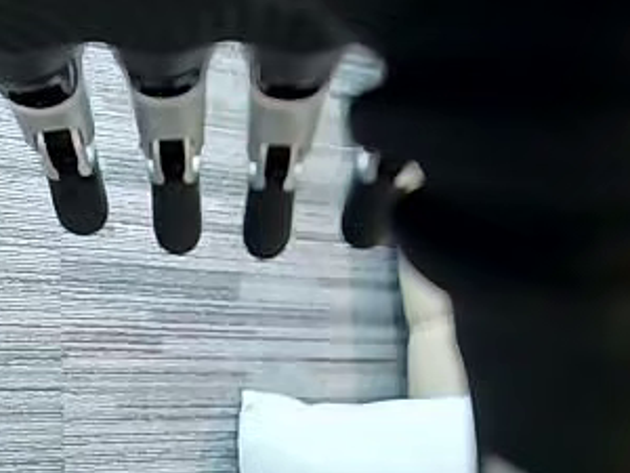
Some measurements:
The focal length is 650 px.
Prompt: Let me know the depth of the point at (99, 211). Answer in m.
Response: roughly 0.185 metres

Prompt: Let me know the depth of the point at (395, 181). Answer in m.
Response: roughly 0.144 metres

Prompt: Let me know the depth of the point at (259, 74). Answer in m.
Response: roughly 0.137 metres

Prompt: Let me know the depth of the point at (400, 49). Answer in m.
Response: roughly 0.065 metres

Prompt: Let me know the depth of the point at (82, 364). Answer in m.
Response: roughly 0.645 metres

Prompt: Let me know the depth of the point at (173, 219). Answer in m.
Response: roughly 0.196 metres

